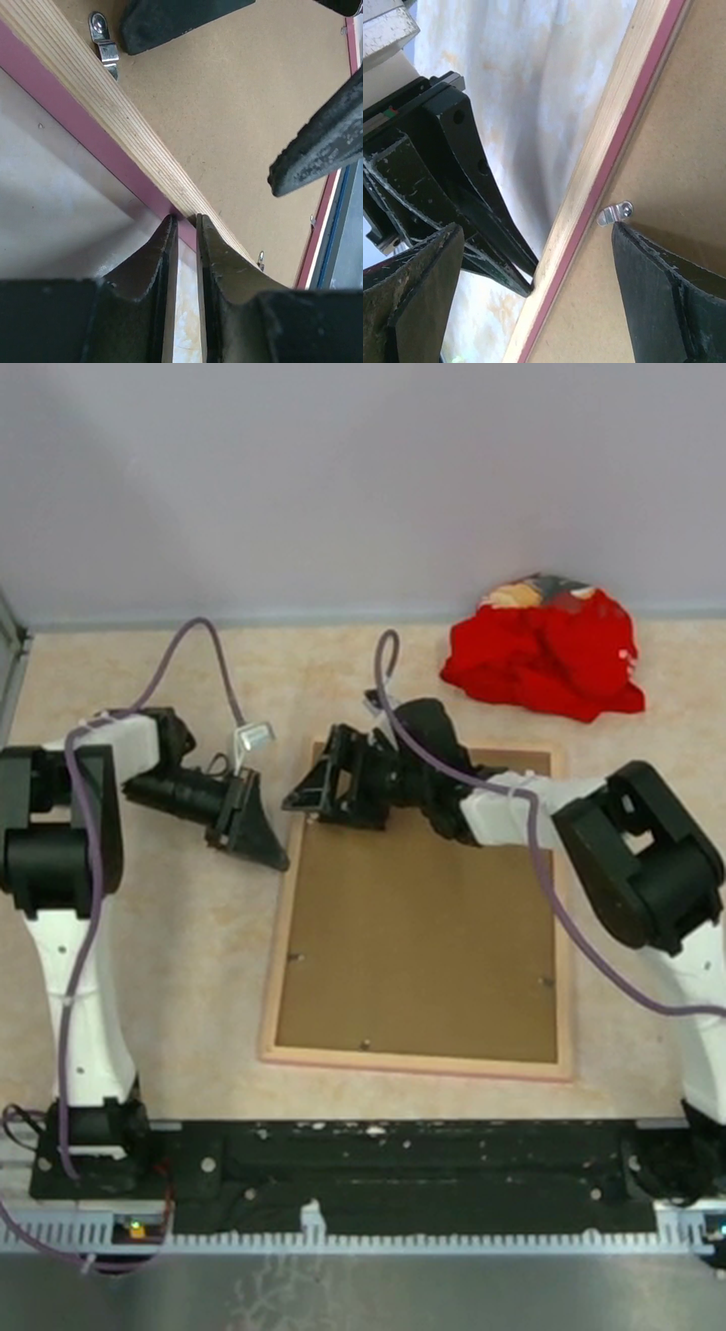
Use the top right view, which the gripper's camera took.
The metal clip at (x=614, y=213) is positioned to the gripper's right.
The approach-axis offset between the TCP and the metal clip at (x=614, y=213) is 0.008 m.
